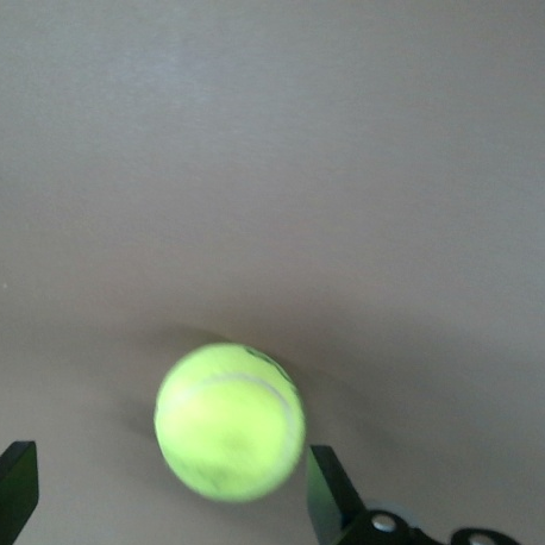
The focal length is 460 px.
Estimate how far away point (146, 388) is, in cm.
25.1
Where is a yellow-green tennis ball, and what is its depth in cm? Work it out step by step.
Pixel: (229, 419)
Endpoints: (229, 344), (229, 500)
Size in the image = 500 - 344 = 156 px
Real size ≈ 6.7 cm
Depth = focal length · real size / size in the image = 460 · 6.7 / 156 = 19.8 cm
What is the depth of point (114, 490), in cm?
26.4
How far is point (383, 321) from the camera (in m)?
0.23
